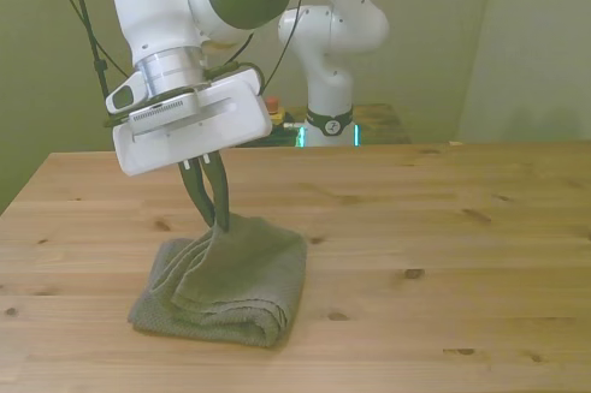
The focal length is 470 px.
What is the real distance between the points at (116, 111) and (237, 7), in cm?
19.4
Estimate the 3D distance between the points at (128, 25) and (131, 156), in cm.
15.8
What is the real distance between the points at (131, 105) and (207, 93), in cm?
9.5
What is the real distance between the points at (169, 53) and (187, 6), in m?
0.072
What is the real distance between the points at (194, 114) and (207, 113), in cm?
1.7
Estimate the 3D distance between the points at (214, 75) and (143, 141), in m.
0.122
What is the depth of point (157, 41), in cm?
54.2
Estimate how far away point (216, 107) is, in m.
0.562
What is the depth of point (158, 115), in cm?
58.0
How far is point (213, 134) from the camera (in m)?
0.565
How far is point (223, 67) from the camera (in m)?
0.564
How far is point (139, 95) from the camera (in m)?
0.561
